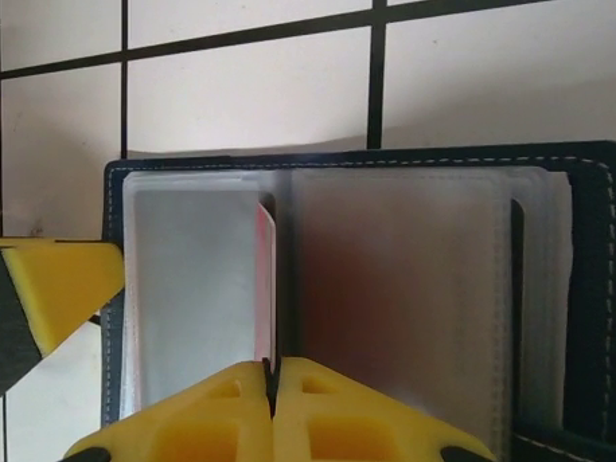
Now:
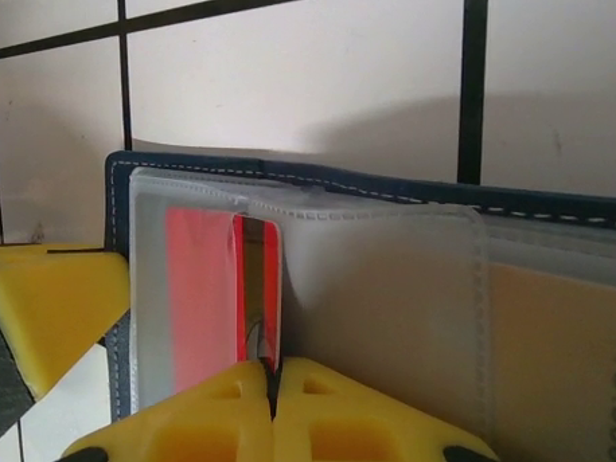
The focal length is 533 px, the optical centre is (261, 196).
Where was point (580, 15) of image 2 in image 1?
[440, 59]
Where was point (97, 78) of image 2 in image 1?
[100, 96]
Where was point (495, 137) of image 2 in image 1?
[390, 140]
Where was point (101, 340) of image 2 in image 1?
[96, 317]
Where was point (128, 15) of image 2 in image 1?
[130, 46]
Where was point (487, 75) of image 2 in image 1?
[385, 97]
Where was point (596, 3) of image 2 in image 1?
[448, 52]
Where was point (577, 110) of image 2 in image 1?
[439, 121]
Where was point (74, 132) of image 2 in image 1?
[77, 140]
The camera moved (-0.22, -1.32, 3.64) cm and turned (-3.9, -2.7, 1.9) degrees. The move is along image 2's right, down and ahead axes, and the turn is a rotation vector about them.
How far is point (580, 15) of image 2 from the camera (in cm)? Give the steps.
Match in image 1: (440, 59)
Lens distortion: small
Without the rotation = (440, 59) rotated by (3.9, 2.7, -1.9) degrees = (467, 10)
Parallax in x = 467 - 580 = -113 px
Pixels from centre = 467 - 261 = 206 px
Depth = (focal length * move right - pixels from centre * move ahead) / parallax = (533 * (-0.22) - 206 * 3.64) / (-113) = (-117.26 - 749.84) / (-113) = -867.1 / (-113) = 7.7 cm
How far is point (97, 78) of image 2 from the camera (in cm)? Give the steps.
Match in image 1: (100, 96)
Lens distortion: small
Without the rotation = (100, 96) rotated by (3.9, 2.7, -1.9) degrees = (121, 65)
Parallax in x = 121 - 97 = 24 px
Pixels from centre = 121 - 261 = -140 px
Depth = (focal length * move right - pixels from centre * move ahead) / parallax = (533 * (-0.22) - (-140) * 3.64) / 24 = (-117.26 - (-509.6)) / 24 = 392.34 / 24 = 16.3 cm
